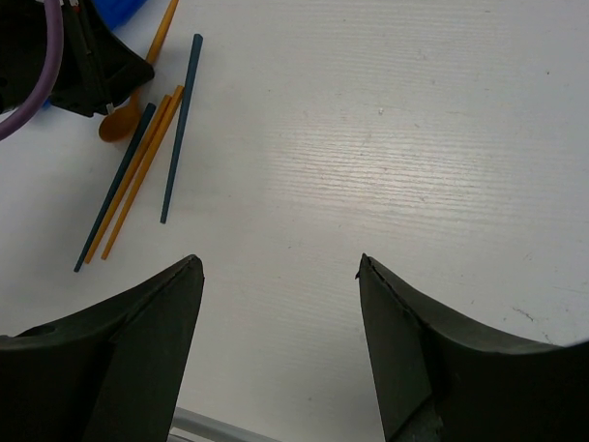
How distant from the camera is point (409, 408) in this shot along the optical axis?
85mm

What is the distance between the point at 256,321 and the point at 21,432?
0.276 meters

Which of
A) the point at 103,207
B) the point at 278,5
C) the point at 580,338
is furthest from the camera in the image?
the point at 103,207

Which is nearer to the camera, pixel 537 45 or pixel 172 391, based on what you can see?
pixel 172 391

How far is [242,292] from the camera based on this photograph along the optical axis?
33.4 cm

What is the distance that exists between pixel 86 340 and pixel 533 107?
0.324 m

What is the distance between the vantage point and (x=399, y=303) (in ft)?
0.314

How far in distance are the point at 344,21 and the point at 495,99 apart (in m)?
0.144

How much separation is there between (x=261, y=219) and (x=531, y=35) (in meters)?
0.258

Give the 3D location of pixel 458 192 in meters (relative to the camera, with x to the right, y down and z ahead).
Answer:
(0.127, -0.022, 0.291)

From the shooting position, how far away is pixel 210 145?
0.357 m

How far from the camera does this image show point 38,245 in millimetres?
405

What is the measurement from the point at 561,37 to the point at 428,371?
320 millimetres

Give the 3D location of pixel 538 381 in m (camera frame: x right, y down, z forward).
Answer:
(0.030, 0.020, 0.045)

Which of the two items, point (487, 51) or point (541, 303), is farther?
point (487, 51)

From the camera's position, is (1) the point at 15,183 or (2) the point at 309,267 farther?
(1) the point at 15,183

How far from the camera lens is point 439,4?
1.019ft

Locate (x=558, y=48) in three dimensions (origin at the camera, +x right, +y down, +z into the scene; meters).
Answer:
(0.199, -0.130, 0.282)

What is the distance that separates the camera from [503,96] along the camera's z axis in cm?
28.9

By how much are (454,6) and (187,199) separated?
0.284 m

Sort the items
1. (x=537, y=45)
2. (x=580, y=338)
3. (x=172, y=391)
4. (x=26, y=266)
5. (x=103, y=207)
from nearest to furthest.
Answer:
(x=172, y=391) → (x=580, y=338) → (x=537, y=45) → (x=103, y=207) → (x=26, y=266)

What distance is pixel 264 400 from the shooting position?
1.045ft

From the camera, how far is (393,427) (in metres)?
0.099
